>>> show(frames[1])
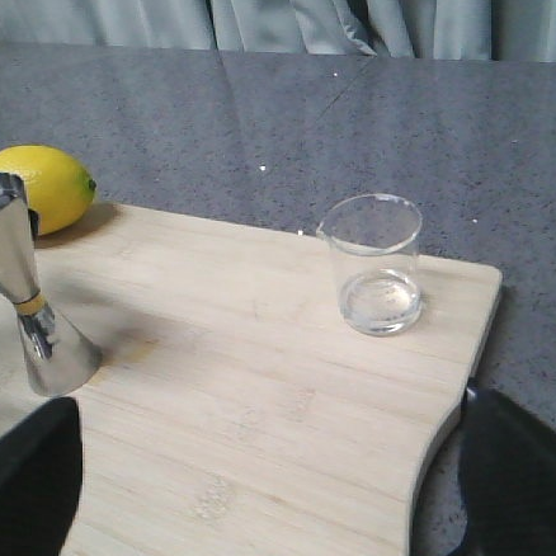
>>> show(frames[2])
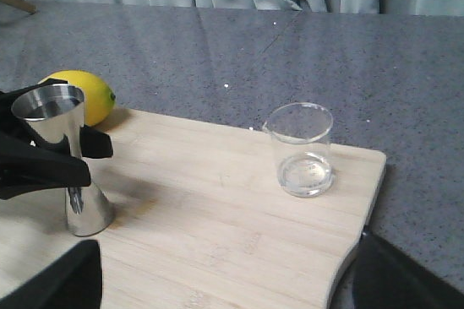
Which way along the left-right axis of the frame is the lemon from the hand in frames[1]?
left
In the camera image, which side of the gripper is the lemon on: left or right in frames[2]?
left
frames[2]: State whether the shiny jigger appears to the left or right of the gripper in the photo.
left
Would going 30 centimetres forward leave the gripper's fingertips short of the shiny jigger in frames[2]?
no
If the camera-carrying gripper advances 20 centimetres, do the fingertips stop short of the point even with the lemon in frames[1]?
yes
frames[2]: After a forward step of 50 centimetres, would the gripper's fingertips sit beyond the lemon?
yes
